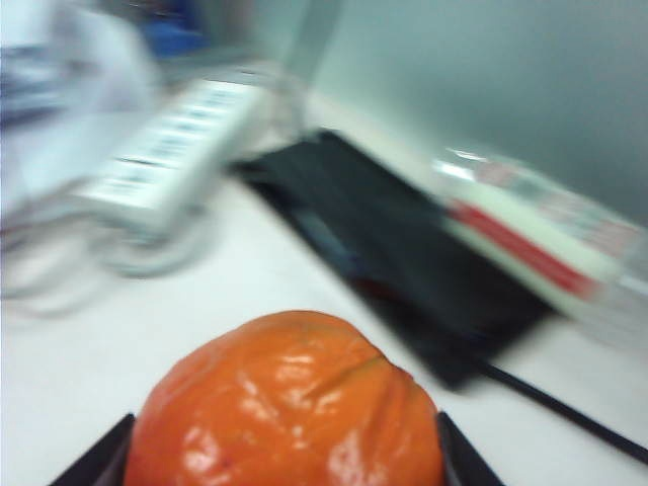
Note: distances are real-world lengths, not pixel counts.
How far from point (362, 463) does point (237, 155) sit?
1.232 feet

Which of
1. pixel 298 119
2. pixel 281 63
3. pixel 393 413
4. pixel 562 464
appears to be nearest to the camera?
pixel 393 413

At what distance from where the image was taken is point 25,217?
0.351 meters

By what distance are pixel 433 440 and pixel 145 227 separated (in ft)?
0.919

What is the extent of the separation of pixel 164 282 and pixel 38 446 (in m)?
0.117

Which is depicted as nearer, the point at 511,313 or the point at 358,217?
the point at 511,313

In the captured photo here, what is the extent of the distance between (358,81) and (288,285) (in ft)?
0.756

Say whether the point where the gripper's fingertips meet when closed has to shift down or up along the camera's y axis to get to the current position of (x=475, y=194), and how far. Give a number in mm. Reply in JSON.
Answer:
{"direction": "up", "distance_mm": 66}

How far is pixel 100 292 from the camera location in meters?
0.319

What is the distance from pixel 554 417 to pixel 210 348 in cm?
21.5

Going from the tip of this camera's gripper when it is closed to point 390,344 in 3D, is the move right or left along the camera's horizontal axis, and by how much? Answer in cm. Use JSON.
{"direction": "right", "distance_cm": 4.5}

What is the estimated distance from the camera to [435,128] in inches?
15.04

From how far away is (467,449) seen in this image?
3.34 inches

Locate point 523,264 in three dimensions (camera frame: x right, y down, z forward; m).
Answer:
(0.114, 0.014, 0.272)

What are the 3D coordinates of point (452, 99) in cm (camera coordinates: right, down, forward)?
(9.3, -10.8, 35.1)

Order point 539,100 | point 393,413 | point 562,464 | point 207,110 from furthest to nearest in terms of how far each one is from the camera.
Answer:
1. point 207,110
2. point 539,100
3. point 562,464
4. point 393,413

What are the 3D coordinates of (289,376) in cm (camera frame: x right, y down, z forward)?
(-0.8, 2.6, 8.7)

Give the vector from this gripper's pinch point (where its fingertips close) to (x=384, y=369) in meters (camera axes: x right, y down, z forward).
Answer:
(0.020, -0.011, 0.000)

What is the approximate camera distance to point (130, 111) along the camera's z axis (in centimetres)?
39.5

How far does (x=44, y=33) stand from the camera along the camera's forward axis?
0.425 m

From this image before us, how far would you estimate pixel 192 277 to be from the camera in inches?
12.71

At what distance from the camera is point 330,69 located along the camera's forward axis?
473 millimetres

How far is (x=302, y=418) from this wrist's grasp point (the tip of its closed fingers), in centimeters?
1.7

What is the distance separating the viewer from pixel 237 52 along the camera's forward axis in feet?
1.902

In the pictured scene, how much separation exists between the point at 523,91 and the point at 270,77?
316 mm

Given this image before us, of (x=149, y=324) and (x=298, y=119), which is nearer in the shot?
(x=149, y=324)

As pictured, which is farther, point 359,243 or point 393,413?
point 359,243
